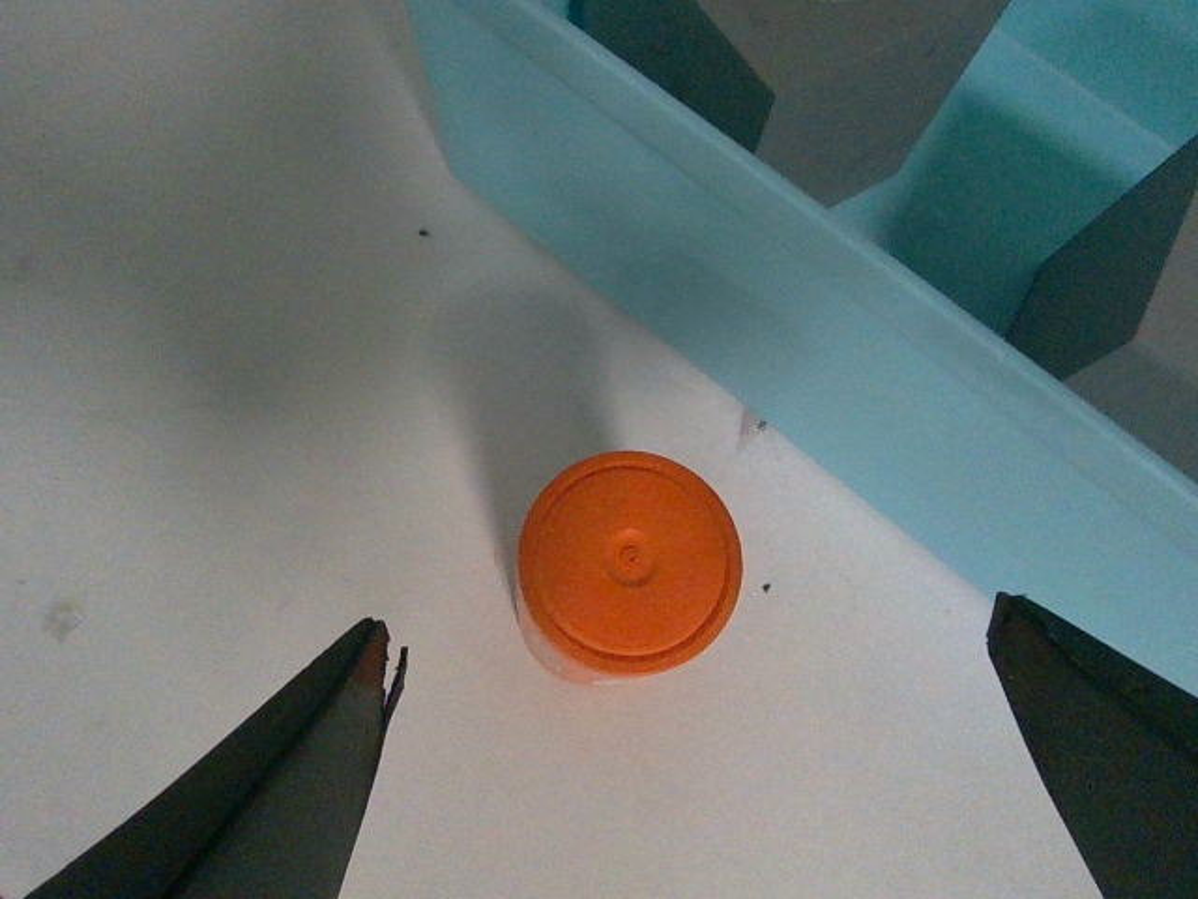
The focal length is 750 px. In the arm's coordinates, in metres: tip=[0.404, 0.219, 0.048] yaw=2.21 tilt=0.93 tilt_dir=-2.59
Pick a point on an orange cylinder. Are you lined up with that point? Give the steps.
Orange cylinder: at (628, 564)
Spot straight below the gripper: (608, 670)
Error right in the picture ≈ 0.003 m
Error up in the picture ≈ 0.021 m
Picture right, in the arm's axes = (cos(yaw), sin(yaw)) = (cos(2.21), sin(2.21)) = (-0.597, 0.803)
Picture up, in the arm's axes = (-sin(yaw), cos(yaw)) = (-0.803, -0.597)
Move = error right · picture right + error up · picture up = 0.003 · (-0.597, 0.803) + 0.021 · (-0.803, -0.597) = (-0.019, -0.010) m
Goal = tip + move = (0.404, 0.219) + (-0.019, -0.010) = (0.385, 0.209) m
Length of the move = √((-0.019)² + (-0.010)²) = 0.021 m
Lined up (within 0.02 m)? 0.021 ≥ 0.02, so no
